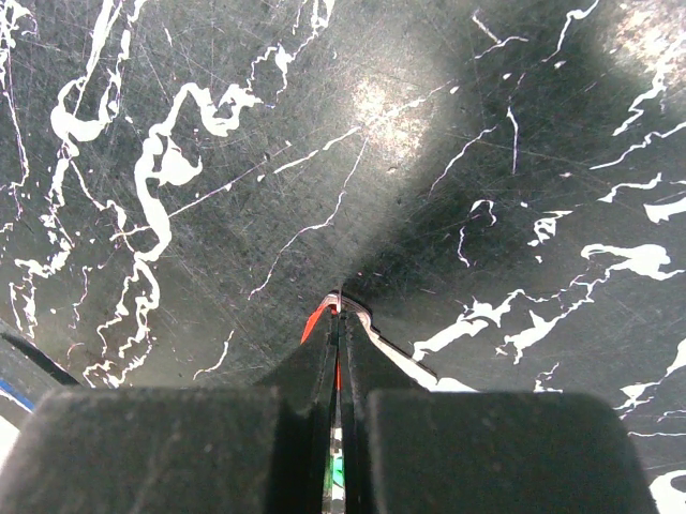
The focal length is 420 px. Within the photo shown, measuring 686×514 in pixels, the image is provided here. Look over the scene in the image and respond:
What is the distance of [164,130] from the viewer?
148 millimetres

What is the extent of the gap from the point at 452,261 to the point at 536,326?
3.4cm

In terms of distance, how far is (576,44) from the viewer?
9.5 centimetres

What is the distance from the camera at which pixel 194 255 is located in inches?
6.85

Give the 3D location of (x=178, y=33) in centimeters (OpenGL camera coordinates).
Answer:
(-5.1, 7.0, -12.7)

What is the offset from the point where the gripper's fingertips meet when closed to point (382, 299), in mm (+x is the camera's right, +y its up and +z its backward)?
(15, 6, -1)

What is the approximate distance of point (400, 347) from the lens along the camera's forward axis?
159mm

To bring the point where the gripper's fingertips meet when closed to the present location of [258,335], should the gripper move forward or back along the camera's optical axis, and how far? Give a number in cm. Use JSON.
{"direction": "forward", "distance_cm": 3.5}

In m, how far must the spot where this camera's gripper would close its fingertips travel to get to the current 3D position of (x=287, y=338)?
0.039

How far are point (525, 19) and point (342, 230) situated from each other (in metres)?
0.077

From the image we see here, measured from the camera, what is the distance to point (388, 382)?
8.1 cm

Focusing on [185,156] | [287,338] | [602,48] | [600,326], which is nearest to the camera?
[602,48]

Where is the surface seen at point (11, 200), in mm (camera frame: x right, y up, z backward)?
(-161, 29, -201)

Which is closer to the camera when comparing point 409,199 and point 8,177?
point 409,199

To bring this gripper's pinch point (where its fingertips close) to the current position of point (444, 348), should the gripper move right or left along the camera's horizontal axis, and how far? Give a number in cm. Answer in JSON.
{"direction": "right", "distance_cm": 3.8}

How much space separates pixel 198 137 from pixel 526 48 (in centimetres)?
10.4

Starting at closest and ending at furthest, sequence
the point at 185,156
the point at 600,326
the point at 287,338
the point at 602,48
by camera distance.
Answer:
the point at 602,48 → the point at 600,326 → the point at 185,156 → the point at 287,338

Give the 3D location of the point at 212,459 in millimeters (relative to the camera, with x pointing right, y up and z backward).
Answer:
(-9, -14, -30)

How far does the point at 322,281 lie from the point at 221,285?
0.159 ft

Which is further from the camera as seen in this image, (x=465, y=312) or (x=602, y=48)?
(x=465, y=312)

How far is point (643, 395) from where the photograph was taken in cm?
13.3

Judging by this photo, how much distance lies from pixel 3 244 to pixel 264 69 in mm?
194

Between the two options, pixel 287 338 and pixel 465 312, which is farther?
pixel 287 338

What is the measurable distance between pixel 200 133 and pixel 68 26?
0.187 feet

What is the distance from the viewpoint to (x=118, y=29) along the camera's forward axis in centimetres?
13.4

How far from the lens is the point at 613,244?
0.113 metres

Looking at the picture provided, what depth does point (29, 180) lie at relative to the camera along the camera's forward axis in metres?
0.188
